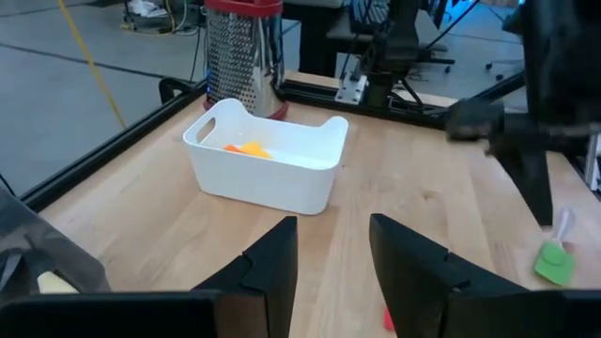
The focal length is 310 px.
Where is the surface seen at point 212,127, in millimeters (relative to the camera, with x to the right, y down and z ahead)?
(-138, -68, 464)

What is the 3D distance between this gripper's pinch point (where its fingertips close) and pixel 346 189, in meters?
0.335

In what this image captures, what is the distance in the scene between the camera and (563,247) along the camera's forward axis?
378 millimetres

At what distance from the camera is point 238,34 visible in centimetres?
47.8

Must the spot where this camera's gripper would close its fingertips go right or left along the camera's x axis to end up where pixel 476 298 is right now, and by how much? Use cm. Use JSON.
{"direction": "right", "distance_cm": 1.9}

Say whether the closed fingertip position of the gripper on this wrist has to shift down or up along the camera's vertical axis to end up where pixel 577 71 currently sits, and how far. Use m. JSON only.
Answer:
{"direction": "up", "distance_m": 0.093}

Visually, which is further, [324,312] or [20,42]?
[20,42]

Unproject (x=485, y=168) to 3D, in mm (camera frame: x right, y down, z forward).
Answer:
(306, -6, 505)

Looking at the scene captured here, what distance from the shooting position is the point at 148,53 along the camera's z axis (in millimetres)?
3304

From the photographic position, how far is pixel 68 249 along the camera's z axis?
0.777ft

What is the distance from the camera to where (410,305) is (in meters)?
0.074

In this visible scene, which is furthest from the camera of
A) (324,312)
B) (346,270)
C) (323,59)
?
(323,59)

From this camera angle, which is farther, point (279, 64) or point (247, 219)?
point (279, 64)

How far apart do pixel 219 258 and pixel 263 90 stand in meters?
0.307

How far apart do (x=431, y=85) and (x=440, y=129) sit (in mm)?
2648

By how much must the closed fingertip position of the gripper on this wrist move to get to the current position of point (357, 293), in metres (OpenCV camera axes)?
(0.045, 0.105, 0.200)

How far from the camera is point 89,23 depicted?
4.062m

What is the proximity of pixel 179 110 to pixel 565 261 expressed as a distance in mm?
637

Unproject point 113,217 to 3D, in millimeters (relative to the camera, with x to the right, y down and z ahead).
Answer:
(-231, 55, 367)

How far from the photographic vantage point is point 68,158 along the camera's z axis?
71.01 inches

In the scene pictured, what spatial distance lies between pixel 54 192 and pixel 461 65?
12.928ft

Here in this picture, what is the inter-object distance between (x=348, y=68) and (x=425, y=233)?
1.534ft

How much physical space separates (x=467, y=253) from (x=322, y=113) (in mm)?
374

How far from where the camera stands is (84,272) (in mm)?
225

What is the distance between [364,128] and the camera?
587mm

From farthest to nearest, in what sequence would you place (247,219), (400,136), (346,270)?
1. (400,136)
2. (247,219)
3. (346,270)

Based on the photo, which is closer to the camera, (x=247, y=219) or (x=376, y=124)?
(x=247, y=219)
